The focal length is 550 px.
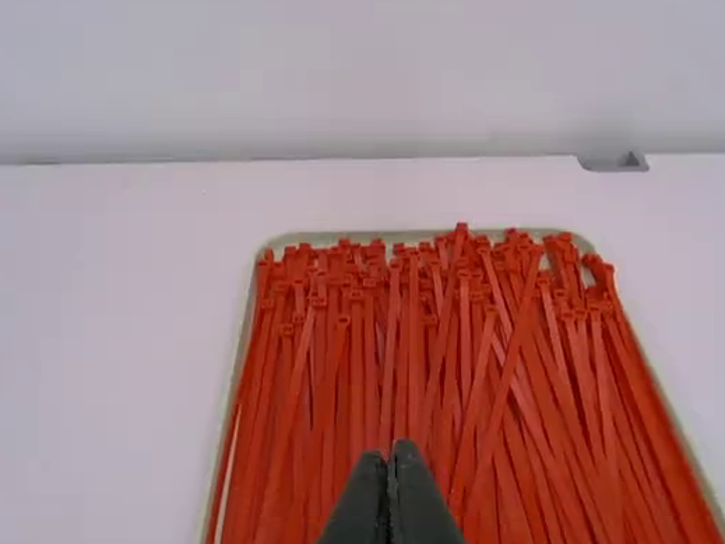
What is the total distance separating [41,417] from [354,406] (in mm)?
187

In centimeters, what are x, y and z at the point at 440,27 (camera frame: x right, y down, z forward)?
(6.9, -21.6, 47.9)

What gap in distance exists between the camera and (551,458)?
28.4cm

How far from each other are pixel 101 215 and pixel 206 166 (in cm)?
10.7

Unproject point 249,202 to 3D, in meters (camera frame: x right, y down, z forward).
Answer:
(-0.099, -0.061, 0.486)

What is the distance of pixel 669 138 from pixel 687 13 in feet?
0.41

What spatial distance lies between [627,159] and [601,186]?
0.07m

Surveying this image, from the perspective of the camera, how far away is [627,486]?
0.27 m

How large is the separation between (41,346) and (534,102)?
0.46 meters

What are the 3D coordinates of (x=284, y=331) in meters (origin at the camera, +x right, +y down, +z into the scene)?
(-0.050, 0.039, 0.355)

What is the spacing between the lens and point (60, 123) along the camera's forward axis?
0.54m

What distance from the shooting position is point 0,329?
380 millimetres

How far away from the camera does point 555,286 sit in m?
0.39

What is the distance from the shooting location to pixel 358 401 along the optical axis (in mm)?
314

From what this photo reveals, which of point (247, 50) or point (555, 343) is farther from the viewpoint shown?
point (247, 50)

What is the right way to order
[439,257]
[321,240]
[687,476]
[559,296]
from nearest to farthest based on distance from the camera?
1. [687,476]
2. [559,296]
3. [439,257]
4. [321,240]

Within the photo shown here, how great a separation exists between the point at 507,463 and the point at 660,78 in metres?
0.42

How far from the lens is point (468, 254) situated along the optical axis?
0.41 metres

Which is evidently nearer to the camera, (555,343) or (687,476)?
(687,476)

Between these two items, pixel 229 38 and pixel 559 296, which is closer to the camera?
pixel 559 296

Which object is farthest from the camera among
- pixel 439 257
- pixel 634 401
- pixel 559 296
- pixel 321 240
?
pixel 321 240

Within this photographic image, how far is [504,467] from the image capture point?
0.923 ft

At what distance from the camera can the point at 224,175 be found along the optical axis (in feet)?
1.71
